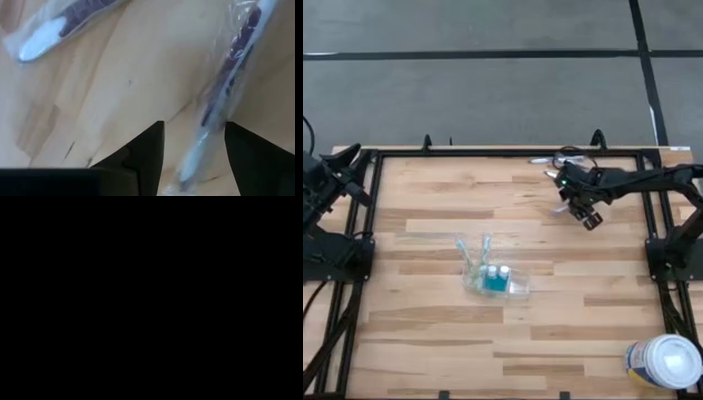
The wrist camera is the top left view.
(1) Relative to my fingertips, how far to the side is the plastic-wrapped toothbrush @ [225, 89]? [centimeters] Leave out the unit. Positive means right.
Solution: 1.5
